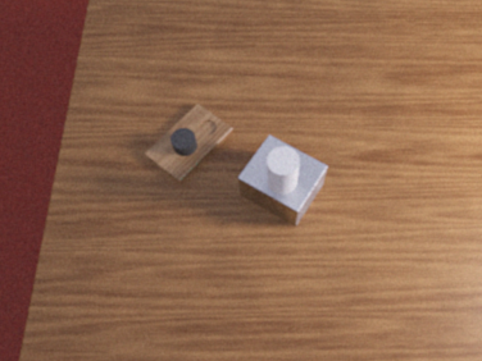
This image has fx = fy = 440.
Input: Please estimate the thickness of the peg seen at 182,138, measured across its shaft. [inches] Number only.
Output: 1.5
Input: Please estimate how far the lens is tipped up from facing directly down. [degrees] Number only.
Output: 27
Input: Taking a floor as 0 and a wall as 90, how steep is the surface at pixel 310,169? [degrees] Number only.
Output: 0
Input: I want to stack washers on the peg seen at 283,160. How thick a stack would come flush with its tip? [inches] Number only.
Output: 2.3
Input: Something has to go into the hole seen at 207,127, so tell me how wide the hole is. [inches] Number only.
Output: 1.1
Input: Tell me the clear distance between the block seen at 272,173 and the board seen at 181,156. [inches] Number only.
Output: 2.9
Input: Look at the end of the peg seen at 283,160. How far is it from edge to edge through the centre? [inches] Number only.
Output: 1.7
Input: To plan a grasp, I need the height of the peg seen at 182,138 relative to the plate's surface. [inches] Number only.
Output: 0.9
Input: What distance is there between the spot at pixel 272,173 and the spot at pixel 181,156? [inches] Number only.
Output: 7.6
